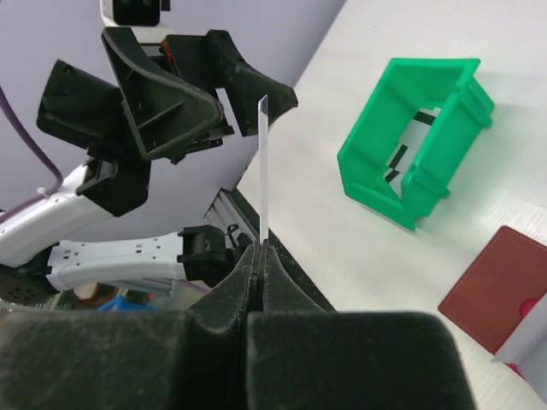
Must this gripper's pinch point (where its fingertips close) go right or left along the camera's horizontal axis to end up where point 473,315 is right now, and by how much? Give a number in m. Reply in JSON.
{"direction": "right", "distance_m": 0.192}

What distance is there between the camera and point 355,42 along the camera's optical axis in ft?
2.042

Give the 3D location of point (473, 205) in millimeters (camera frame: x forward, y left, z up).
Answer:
(359, -213, 1)

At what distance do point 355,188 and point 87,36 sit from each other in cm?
54.6

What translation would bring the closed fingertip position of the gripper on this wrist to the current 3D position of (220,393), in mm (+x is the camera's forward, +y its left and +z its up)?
(-94, 3, -11)

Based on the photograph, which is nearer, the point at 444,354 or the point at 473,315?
the point at 444,354

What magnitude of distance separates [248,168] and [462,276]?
53.3 centimetres

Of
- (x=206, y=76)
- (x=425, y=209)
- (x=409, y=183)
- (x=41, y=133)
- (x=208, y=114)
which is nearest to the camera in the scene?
(x=208, y=114)

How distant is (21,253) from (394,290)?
0.475 metres

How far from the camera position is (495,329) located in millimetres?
297

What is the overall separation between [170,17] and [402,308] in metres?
0.648

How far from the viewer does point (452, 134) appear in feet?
1.155

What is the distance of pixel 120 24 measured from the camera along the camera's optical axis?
27.5cm

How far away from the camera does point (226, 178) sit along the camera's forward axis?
848mm

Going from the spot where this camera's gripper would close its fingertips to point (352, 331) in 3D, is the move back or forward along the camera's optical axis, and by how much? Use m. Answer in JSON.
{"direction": "back", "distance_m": 0.116}

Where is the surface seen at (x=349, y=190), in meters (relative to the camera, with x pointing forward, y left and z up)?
(0.452, -0.100, 0.023)

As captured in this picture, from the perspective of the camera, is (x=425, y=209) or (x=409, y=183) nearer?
(x=409, y=183)

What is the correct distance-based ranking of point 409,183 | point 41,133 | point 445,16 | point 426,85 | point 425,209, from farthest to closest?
point 41,133, point 445,16, point 426,85, point 425,209, point 409,183

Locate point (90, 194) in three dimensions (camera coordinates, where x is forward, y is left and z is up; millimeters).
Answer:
(373, 208, 14)

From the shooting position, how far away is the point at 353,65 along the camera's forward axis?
60.3 centimetres

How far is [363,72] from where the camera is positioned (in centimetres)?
57.5

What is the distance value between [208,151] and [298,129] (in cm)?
24.0

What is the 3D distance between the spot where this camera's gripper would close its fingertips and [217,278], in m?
0.414

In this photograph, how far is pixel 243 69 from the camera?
0.279m

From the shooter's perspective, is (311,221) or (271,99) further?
(311,221)

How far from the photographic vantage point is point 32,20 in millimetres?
553

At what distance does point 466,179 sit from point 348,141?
143 millimetres
